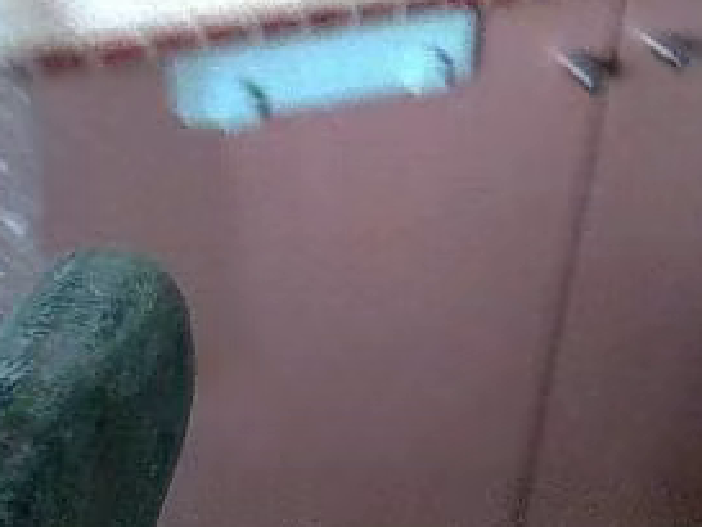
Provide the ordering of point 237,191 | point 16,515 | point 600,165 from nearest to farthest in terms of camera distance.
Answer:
point 16,515 → point 237,191 → point 600,165

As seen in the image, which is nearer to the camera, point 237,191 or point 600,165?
point 237,191

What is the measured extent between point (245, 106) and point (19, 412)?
41.8 cm

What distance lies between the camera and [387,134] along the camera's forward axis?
0.53 metres

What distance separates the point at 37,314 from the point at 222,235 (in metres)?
0.44

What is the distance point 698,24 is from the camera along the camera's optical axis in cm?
56.6

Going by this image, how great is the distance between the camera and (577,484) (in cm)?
84.7

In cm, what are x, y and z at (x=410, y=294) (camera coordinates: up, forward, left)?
(-1.8, 62.0, -3.6)

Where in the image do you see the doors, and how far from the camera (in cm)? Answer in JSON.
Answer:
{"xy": [469, 299], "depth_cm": 64.7}

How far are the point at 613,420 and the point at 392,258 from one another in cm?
31.1

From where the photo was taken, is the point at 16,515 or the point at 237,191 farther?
the point at 237,191

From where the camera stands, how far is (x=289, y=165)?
0.52 meters

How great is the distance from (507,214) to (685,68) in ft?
0.44

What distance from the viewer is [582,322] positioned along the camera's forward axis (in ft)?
2.34

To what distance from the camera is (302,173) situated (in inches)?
20.66

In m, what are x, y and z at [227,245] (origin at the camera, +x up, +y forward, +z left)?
(0.009, 0.535, 0.062)

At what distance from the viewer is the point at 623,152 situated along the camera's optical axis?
0.61m

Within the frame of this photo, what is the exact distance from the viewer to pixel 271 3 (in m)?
0.41
